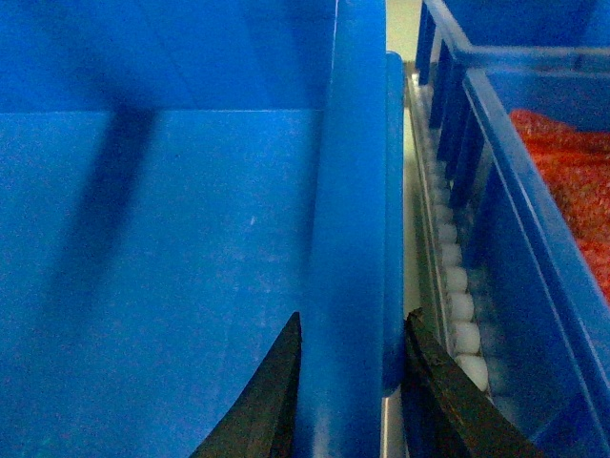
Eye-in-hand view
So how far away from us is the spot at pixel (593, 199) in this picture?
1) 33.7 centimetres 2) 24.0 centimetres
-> 1)
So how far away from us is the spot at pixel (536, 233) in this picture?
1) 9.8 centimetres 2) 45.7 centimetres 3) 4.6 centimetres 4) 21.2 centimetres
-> 4)
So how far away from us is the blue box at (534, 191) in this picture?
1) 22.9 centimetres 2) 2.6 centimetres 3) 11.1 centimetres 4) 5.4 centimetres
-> 1)
